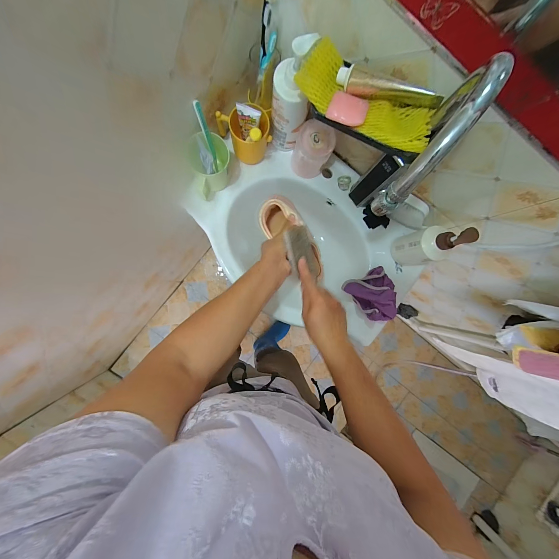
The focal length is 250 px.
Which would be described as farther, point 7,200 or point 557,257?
point 557,257

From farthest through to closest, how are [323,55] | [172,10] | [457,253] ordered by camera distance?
1. [457,253]
2. [323,55]
3. [172,10]

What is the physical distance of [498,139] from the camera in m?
0.37

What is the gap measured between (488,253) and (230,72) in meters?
0.68

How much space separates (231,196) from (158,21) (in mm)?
331

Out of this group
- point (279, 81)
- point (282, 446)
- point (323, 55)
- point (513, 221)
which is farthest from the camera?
point (513, 221)

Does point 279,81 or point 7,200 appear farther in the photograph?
point 279,81

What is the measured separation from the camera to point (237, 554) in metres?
0.14

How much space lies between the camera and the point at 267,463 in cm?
20.1

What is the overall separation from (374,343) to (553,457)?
1.24m

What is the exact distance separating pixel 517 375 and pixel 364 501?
1.933 feet

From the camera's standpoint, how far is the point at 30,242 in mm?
365

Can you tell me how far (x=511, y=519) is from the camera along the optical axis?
4.840ft

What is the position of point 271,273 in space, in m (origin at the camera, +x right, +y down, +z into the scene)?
(-0.015, -0.011, 0.440)

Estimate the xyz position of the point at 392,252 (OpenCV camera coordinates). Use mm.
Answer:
(291, -70, 640)

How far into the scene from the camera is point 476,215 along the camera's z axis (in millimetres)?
520

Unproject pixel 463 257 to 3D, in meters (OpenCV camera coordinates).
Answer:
(0.485, -0.059, 0.659)

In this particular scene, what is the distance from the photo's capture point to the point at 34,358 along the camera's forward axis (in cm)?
55.1

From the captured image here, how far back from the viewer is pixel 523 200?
43.0cm

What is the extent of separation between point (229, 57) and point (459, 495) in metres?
2.37

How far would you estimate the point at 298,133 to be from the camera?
1.732 ft

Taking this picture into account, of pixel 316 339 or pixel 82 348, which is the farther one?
pixel 82 348
